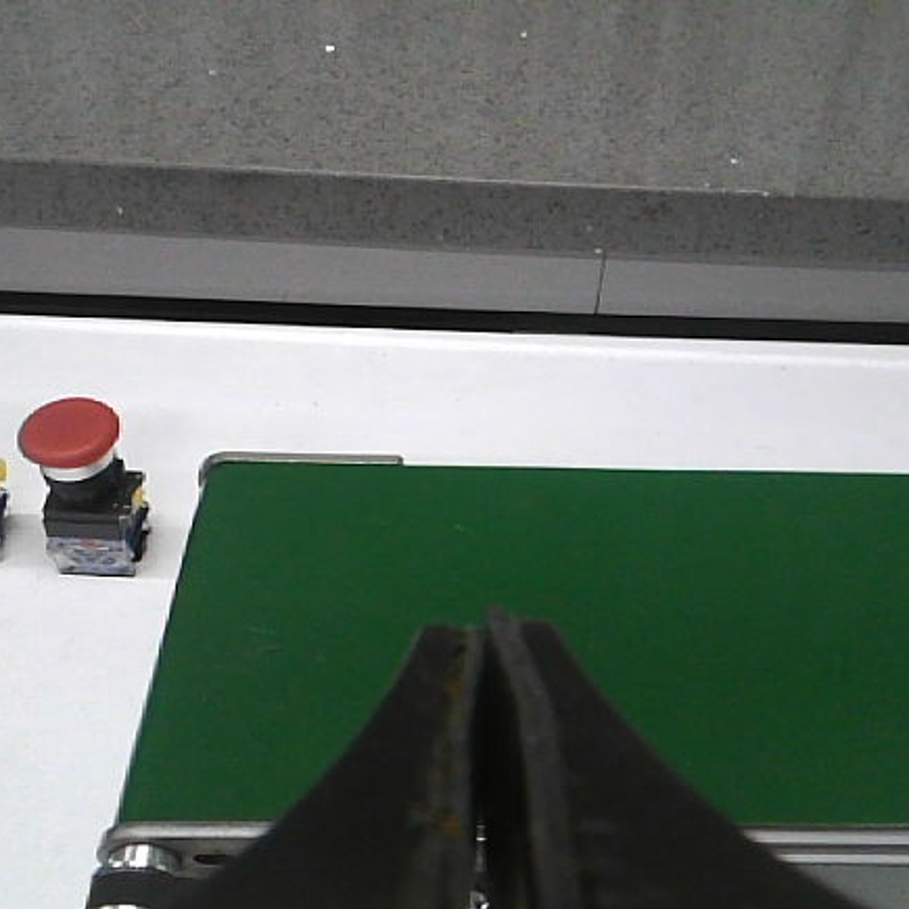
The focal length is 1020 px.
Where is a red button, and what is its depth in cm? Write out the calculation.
Position in the image: (70, 433)
Opposite edges: (19, 433), (118, 433)
Size in pixels = 118 - 19 = 99 px
True size ≈ 3.7 cm
Depth = focal length · true size / size in pixels = 1020 · 3.7 / 99 = 38.1 cm
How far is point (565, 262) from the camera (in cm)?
55.9
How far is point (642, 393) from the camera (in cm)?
55.1
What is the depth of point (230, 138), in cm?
53.9
